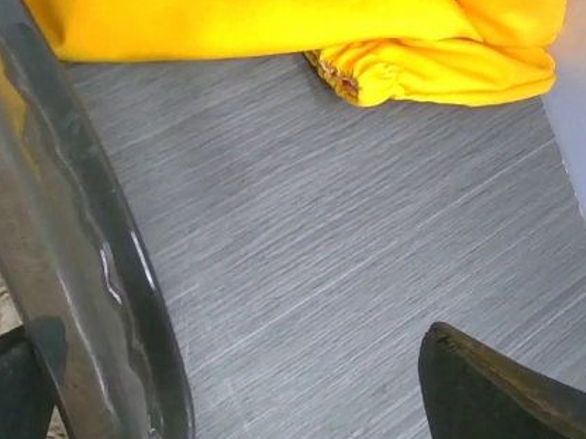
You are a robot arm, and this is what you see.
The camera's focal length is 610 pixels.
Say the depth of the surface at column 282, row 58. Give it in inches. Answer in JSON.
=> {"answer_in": 11.0}
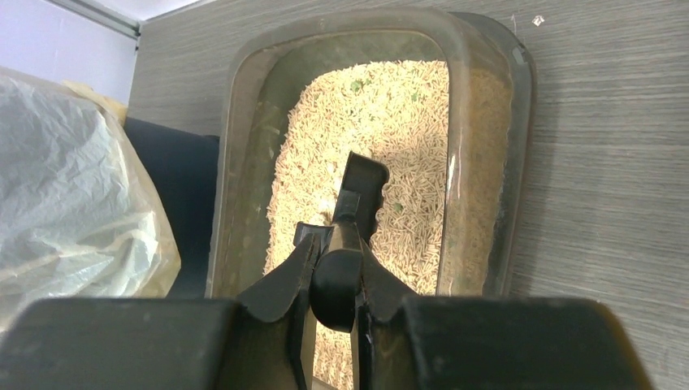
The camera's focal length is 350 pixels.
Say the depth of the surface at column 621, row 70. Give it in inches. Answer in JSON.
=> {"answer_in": 9.1}
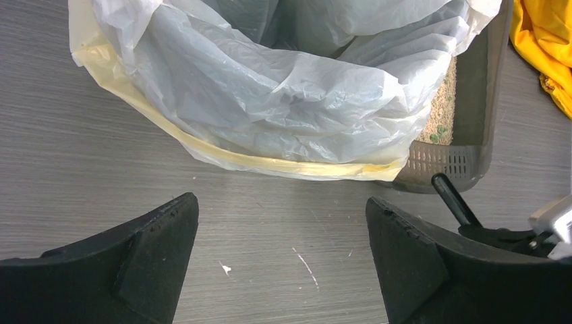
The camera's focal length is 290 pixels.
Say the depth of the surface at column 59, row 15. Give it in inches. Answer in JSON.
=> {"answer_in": 12.9}
